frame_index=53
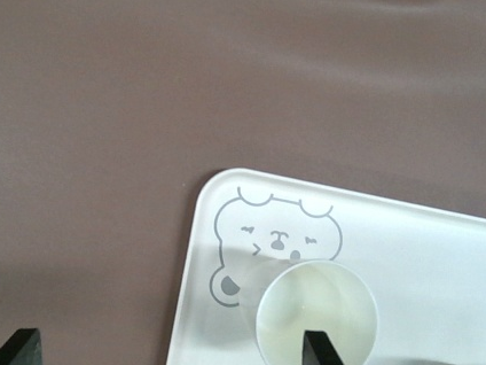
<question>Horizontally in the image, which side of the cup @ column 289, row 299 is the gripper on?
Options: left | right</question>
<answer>left</answer>
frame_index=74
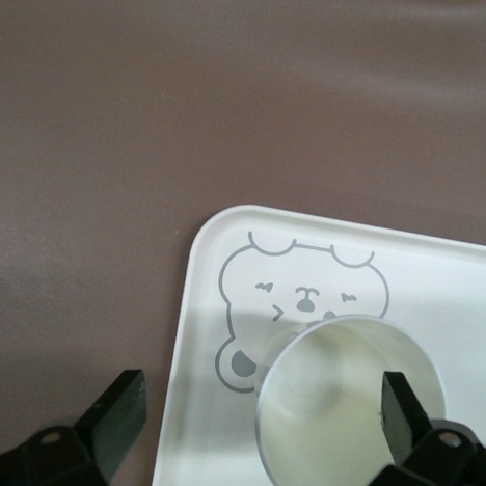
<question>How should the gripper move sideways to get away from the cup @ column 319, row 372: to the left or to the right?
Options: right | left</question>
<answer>left</answer>
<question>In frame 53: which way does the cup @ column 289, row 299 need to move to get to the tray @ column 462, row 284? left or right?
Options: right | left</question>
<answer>right</answer>
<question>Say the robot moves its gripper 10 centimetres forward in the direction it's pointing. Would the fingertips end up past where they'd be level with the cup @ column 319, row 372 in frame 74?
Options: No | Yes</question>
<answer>Yes</answer>
